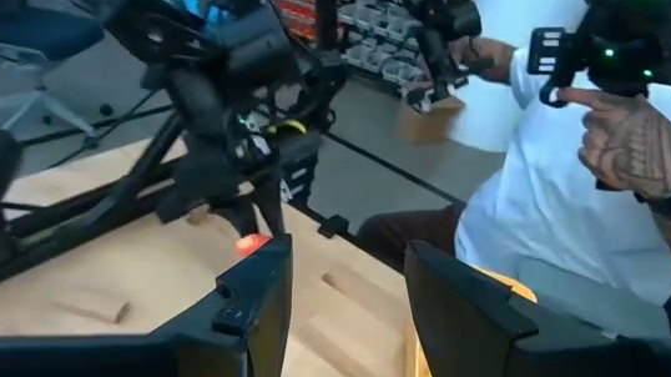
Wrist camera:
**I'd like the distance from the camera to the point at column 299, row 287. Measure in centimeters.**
Around 51.8cm.

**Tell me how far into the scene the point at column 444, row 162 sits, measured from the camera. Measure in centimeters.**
Around 289.0cm.

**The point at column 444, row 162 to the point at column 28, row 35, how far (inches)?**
Around 98.8in.

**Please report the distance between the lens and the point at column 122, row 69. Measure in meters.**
Around 2.823m.

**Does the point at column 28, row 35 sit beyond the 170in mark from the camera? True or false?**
False.

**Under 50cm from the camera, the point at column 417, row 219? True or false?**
False.

